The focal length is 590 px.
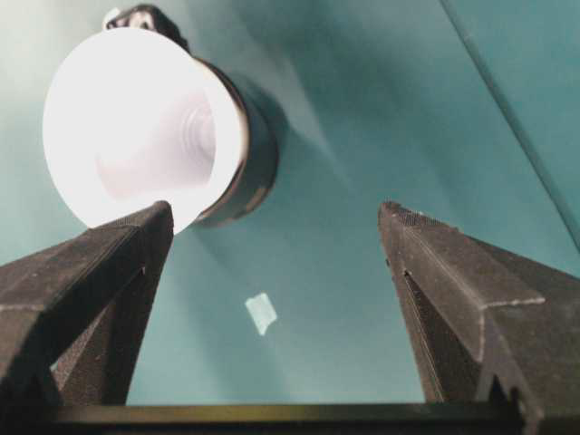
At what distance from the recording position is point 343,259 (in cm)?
29.5

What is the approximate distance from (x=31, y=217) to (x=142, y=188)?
10.0 centimetres

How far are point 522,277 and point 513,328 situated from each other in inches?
0.61

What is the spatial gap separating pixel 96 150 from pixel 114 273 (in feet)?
0.516

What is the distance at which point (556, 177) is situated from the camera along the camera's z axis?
27.7 centimetres

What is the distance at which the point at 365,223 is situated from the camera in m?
0.293

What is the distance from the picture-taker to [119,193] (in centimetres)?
25.9

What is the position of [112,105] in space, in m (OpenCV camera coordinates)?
(-0.075, -0.052, 0.253)

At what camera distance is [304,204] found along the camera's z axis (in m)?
0.300

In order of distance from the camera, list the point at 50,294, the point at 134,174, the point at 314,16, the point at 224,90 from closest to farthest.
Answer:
the point at 50,294
the point at 224,90
the point at 134,174
the point at 314,16

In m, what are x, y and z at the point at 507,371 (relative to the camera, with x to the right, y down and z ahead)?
(0.029, 0.019, 0.077)

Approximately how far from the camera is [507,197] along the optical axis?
0.921 ft

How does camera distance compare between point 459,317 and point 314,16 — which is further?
point 314,16

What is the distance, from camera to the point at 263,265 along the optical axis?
0.303m

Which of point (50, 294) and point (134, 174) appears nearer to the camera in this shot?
point (50, 294)

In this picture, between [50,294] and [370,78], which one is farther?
[370,78]

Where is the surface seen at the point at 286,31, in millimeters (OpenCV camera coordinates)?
(0, -101, 304)

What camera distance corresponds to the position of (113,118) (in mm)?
256

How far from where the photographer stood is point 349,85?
0.973 feet

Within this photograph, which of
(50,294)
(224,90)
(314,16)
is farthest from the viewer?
(314,16)

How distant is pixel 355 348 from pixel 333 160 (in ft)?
0.310

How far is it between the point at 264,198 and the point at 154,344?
9.8 centimetres

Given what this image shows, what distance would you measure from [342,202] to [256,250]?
0.166ft
